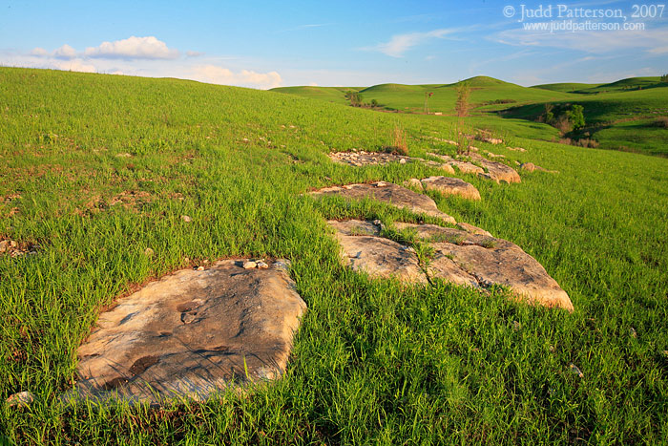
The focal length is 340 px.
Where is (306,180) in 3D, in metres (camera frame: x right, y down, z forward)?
(-0.51, -0.78, 6.33)

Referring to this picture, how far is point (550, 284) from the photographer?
3473 millimetres

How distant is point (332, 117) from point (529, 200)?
36.3ft

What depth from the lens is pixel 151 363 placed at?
215 cm

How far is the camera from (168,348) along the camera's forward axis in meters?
2.30

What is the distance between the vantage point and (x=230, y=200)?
16.4 ft

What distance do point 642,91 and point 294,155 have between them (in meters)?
76.5

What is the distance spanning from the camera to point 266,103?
62.2 ft

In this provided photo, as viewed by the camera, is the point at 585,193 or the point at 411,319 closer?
the point at 411,319

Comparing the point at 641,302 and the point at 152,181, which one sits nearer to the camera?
the point at 641,302

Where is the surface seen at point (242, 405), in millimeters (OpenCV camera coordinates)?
(-506, 1012, 1890)

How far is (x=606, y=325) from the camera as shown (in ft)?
10.3

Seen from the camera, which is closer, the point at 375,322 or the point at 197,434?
the point at 197,434

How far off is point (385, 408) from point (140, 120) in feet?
37.5

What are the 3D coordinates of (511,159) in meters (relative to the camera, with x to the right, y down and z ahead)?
(6.48, -2.30, 12.45)

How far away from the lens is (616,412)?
218 centimetres

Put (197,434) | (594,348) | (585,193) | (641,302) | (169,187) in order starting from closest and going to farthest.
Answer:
(197,434)
(594,348)
(641,302)
(169,187)
(585,193)

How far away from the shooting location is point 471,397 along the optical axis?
6.92 feet

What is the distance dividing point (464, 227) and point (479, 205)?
1.95m

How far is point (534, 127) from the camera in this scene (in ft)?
136

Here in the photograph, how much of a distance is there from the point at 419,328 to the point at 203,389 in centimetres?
161

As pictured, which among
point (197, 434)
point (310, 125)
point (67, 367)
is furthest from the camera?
point (310, 125)

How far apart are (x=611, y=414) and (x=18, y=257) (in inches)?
194
